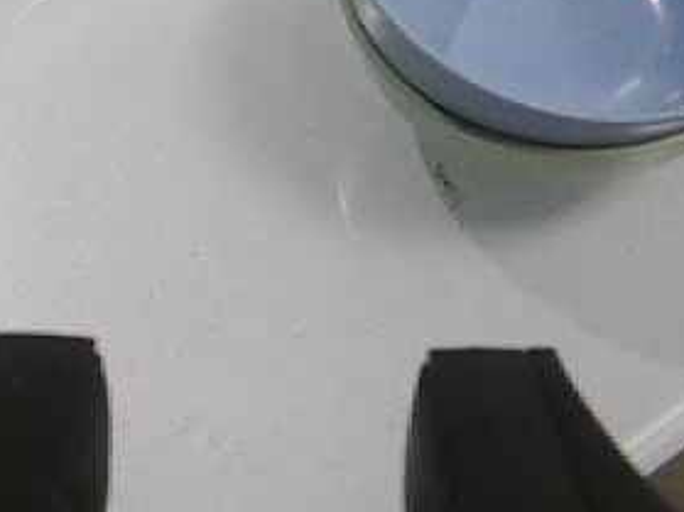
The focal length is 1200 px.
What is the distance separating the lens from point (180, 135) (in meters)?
0.39

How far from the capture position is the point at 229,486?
34.0 centimetres

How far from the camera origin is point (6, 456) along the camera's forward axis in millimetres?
96

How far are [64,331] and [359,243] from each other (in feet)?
0.31

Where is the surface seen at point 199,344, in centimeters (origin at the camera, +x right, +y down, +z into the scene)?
(-4.2, 2.6, 35.7)

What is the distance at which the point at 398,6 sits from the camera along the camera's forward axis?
0.37 metres

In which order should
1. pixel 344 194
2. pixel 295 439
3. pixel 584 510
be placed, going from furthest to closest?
pixel 344 194
pixel 295 439
pixel 584 510

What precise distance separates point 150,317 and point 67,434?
264mm

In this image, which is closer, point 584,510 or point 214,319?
point 584,510

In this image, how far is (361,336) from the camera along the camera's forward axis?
358 millimetres

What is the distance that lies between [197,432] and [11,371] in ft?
0.80

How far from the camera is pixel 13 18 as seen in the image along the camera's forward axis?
406 millimetres

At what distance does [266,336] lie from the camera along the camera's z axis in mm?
358

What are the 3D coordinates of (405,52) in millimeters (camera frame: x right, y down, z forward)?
(17, -53, 311)

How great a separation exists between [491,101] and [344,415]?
0.10m

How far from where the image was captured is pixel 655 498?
0.309 feet

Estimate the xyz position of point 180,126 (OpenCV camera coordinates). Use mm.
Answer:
(-53, -42, 388)

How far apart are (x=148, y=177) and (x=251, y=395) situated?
80mm

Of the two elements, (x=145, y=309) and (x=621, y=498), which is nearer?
(x=621, y=498)

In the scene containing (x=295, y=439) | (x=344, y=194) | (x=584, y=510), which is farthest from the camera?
(x=344, y=194)

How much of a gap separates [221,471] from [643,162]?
0.14m

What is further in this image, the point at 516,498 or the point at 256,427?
the point at 256,427

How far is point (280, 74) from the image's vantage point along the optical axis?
0.40 m
